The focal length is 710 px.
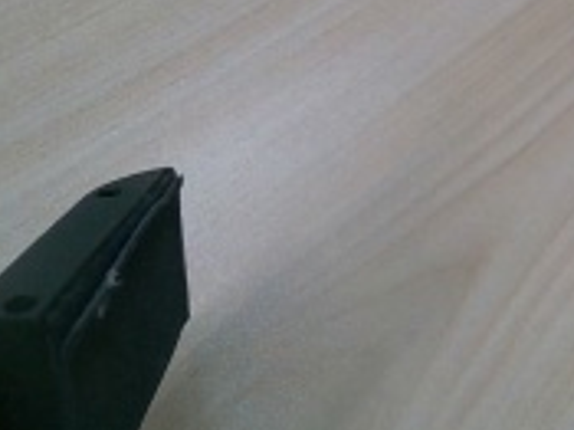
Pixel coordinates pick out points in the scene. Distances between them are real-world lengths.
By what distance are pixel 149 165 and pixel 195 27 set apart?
0.116ft

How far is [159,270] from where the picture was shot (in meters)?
0.091

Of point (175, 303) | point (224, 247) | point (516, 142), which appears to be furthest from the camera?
point (516, 142)

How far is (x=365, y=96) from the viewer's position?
15.9 cm

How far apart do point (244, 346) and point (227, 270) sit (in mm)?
15

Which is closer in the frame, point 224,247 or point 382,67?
point 224,247

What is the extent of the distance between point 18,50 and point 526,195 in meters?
0.112

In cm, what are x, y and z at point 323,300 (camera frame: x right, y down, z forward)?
(0.7, 1.6, 13.9)

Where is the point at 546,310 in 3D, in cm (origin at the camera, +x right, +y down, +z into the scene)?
(5.5, 2.0, 14.6)

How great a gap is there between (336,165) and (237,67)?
0.031 meters

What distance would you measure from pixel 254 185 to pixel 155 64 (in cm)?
3.4

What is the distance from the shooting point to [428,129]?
0.520ft

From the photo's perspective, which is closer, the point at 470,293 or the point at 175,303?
the point at 175,303

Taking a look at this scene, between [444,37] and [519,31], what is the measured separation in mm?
22

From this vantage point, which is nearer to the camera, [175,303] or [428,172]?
[175,303]

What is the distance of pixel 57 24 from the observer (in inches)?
6.04

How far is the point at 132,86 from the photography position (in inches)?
5.93

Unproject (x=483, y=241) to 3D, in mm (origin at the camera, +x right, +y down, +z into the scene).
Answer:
(42, 6, 150)

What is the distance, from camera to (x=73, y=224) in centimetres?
8.4

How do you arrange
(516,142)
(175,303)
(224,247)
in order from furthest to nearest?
(516,142), (224,247), (175,303)

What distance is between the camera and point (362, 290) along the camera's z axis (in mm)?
141

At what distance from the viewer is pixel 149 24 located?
6.18 inches

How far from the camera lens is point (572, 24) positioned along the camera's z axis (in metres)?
0.179
